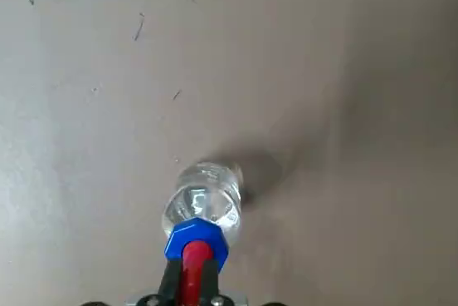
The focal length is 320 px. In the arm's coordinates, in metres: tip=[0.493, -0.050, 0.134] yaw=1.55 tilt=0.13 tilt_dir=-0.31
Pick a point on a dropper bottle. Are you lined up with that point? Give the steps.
Dropper bottle: pixel (202, 204)
Where the gripper would land: (196, 261)
Offset right in the image ~ 0.000 m
Offset up in the image ~ 0.013 m
Image right, in the arm's axes = (cos(yaw), sin(yaw)) = (cos(1.55), sin(1.55)) = (0.021, 1.000)
Image up, in the arm's axes = (-sin(yaw), cos(yaw)) = (-1.000, 0.021)
Move = offset right * image right + offset up * image up = 0.000 * (0.021, 1.000) + 0.013 * (-1.000, 0.021) = (-0.013, 0.000) m
Target = tip + move = (0.493, -0.050) + (-0.013, 0.000) = (0.480, -0.050) m
Length of the move = sqrt((-0.013)**2 + 0.000**2) = 0.013 m
Lined up (within 0.02 m)? 0.013 < 0.02, so yes
